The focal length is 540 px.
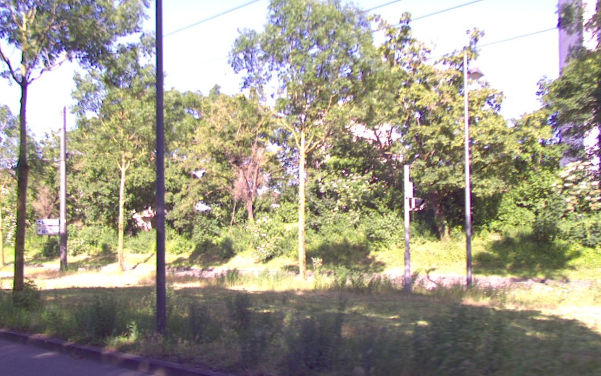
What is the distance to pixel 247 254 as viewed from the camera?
32716mm

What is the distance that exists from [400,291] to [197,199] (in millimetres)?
22766

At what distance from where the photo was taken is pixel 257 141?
33837mm

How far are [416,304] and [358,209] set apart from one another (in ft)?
65.6

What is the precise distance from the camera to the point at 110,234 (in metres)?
42.8

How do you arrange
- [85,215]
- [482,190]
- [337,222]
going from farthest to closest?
[85,215], [337,222], [482,190]

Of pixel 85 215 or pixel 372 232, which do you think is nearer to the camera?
pixel 372 232

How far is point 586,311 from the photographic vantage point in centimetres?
1090

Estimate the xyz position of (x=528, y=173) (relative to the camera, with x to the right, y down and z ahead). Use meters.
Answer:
(10.72, -0.61, 26.75)

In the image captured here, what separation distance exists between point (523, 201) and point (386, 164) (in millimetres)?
8650

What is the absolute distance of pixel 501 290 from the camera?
1357 cm

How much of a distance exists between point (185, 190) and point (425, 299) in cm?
2671

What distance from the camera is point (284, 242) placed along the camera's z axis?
1203 inches

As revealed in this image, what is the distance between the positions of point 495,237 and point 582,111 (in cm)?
700

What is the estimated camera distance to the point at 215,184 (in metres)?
37.3

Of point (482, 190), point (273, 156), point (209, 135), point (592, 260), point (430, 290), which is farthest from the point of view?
point (209, 135)

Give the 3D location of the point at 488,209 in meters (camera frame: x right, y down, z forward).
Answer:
(9.08, 1.09, 27.11)

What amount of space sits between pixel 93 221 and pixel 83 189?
8181 millimetres

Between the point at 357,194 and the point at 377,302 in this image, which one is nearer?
the point at 377,302

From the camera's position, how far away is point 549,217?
23.7 meters

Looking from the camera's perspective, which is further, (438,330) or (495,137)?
(495,137)

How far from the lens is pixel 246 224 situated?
35.9 metres

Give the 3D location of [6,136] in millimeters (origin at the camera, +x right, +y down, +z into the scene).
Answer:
(-17427, -3008, 31060)
